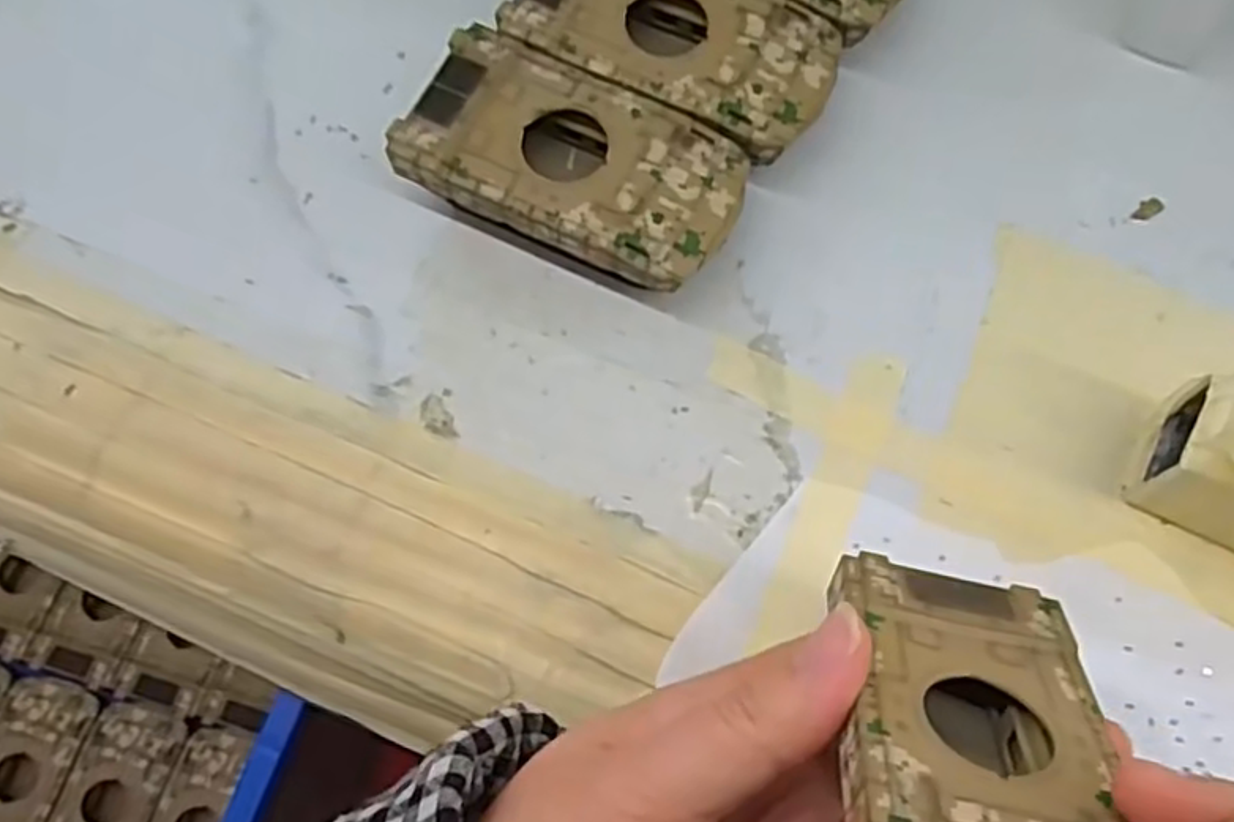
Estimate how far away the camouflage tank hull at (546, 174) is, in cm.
28.5
